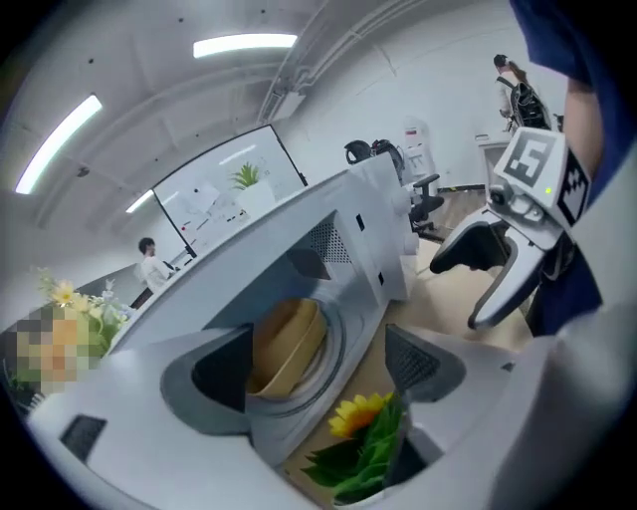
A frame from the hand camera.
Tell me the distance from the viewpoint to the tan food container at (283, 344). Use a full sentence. The tan food container at (283, 344) is at a depth of 248 millimeters.
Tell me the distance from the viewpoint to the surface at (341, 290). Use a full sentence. The surface at (341, 290) is at a depth of 275 millimeters.
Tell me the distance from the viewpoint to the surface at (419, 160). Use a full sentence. The surface at (419, 160) is at a depth of 1881 millimeters.
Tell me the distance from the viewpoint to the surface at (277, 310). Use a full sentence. The surface at (277, 310) is at a depth of 279 millimeters.
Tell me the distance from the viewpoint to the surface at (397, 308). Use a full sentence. The surface at (397, 308) is at a depth of 262 millimeters.
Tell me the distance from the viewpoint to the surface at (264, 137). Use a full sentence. The surface at (264, 137) is at a depth of 1169 millimeters.
